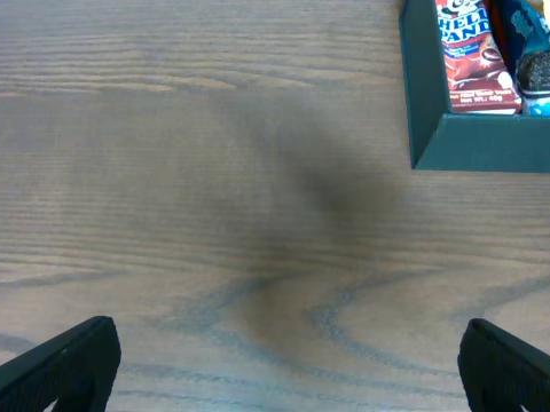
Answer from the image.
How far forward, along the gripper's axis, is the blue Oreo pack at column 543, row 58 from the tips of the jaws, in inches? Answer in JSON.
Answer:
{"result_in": 8.7}
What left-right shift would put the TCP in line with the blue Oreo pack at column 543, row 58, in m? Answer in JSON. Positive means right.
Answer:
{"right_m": 0.189}
